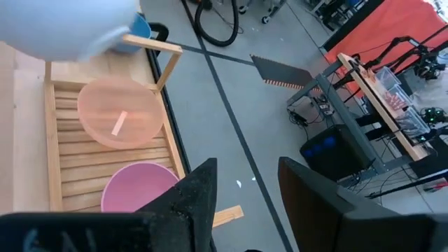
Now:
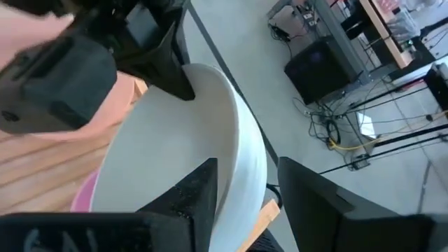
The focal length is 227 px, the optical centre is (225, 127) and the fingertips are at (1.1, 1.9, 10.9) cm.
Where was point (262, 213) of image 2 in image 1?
[227, 211]
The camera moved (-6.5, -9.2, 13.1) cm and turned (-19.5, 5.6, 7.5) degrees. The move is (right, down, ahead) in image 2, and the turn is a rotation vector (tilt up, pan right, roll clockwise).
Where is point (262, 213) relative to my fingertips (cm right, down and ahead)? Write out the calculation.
In image 1: (227, 211)
Lens distortion: small
With the camera's turn undone = (227, 211) rotated by (19.5, -5.6, -7.5) degrees = (211, 131)
Disparity in y = 131 - 213 = -82 px
Pixels from centre = 131 - 127 = 4 px
Depth = (focal length · move down - pixels from centre · move ahead) / disparity = (227 · (-9.2) - 4 · 13.1) / (-82) = (-2088.4 - 52.4) / (-82) = -2140.8 / (-82) = 26.1 cm
Right of the camera ≈ 4.4 cm
Down from the camera ≈ 10.0 cm
From the fingertips = (right, down, depth) - fingertips = (4.4, 10.0, 26.1) - (1.1, 1.9, 10.9) = (3.3, 8.1, 15.2) cm
Between the fingers? no
